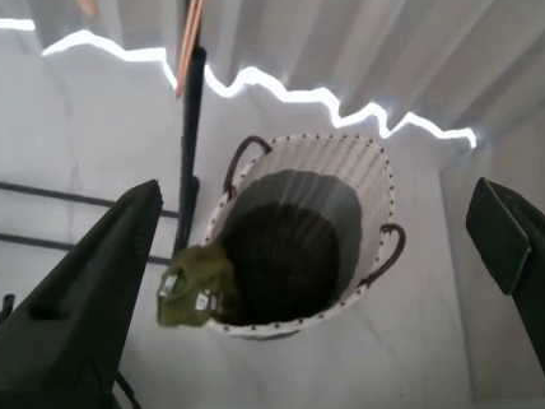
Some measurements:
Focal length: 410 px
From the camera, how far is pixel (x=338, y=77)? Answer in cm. 140.0 centimeters.
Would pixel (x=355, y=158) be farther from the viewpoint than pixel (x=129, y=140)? No.
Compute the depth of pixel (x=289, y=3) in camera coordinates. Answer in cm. 114.5 centimeters.
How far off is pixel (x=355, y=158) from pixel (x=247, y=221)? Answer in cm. 33.8 centimeters.
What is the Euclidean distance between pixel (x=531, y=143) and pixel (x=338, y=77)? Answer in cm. 63.5 centimeters.
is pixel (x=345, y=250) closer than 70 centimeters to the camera No.
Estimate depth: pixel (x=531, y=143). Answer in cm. 117.0 centimeters.
